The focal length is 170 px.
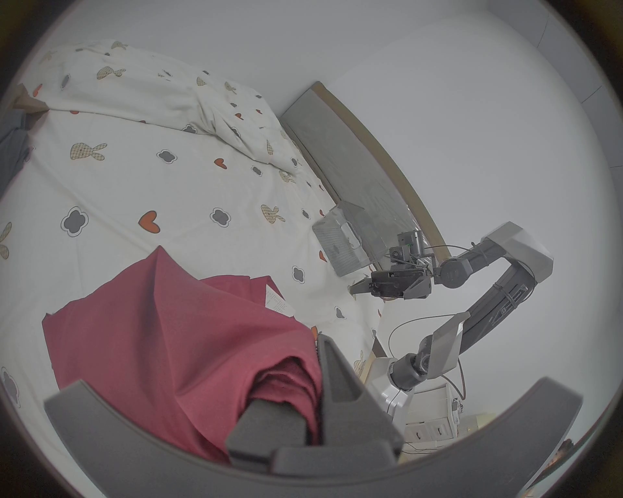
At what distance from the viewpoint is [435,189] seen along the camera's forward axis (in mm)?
848

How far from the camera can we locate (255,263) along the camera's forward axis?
33.9 cm

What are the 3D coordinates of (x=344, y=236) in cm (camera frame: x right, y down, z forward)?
(10.6, -4.4, 54.3)

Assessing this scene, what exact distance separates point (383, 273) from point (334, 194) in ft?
2.634

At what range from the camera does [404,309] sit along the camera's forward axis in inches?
41.75

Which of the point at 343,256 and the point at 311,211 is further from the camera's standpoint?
the point at 311,211

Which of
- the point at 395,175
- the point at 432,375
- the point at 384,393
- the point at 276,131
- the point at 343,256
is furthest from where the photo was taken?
the point at 395,175

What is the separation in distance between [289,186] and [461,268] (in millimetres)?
602

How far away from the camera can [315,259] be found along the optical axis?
51.9cm

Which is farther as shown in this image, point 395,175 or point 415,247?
point 395,175

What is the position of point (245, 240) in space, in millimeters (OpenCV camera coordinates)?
(-141, -21, 348)

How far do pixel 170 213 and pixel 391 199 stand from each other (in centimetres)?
95.3

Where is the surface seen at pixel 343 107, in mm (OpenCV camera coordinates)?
(216, -968, 927)

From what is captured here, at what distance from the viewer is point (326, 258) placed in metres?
0.578

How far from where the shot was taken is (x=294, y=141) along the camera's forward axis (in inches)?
42.42

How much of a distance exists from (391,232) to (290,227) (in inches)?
24.83

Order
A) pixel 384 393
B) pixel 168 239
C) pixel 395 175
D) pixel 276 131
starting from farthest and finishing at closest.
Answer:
1. pixel 395 175
2. pixel 276 131
3. pixel 384 393
4. pixel 168 239

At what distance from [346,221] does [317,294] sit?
248 mm

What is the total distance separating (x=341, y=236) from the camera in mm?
549

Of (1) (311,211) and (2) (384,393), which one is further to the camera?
(1) (311,211)

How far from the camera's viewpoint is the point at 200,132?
378 mm

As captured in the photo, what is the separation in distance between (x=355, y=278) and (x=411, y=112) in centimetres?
112.7

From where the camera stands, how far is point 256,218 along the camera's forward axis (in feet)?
1.338
